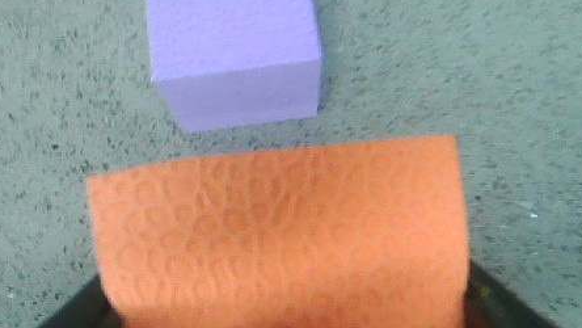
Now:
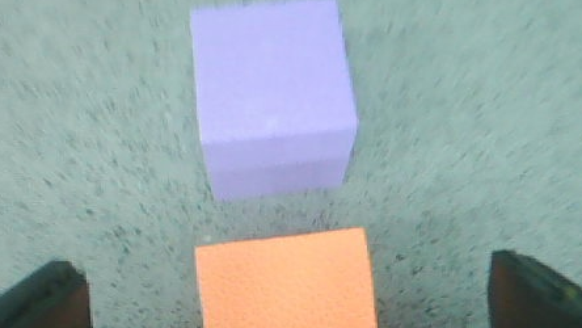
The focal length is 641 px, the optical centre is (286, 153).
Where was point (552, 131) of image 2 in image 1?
[546, 50]
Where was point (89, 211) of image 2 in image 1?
[55, 146]
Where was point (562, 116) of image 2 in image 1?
[558, 32]
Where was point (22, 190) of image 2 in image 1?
out of view
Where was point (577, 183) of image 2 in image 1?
[570, 104]
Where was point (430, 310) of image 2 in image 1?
hidden
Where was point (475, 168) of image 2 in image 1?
[460, 92]
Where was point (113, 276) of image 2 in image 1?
[80, 212]
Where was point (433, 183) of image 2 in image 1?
[414, 109]
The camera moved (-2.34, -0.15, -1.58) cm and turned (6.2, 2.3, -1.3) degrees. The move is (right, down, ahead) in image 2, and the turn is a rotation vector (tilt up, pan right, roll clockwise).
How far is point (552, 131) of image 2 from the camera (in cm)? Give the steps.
Match in image 1: (546, 50)
Lens distortion: small
With the camera's turn undone = (546, 50) rotated by (-6.2, -2.3, 1.3) degrees = (515, 127)
Shift in x = 515 - 552 = -37 px
Pixels from centre = 515 - 286 = 229 px
Depth = (focal length * move right - pixels from centre * move ahead) / shift = (641 * (-2.34) - 229 * (-1.58)) / (-37) = (-1499.94 - (-361.82)) / (-37) = -1138.12 / (-37) = 30.8 cm
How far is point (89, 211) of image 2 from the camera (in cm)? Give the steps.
Match in image 1: (55, 146)
Lens distortion: small
With the camera's turn undone = (55, 146) rotated by (-6.2, -2.3, 1.3) degrees = (24, 210)
Shift in x = 24 - 89 = -65 px
Pixels from centre = 24 - 286 = -262 px
Depth = (focal length * move right - pixels from centre * move ahead) / shift = (641 * (-2.34) - (-262) * (-1.58)) / (-65) = (-1499.94 - 413.96) / (-65) = -1913.9 / (-65) = 29.4 cm
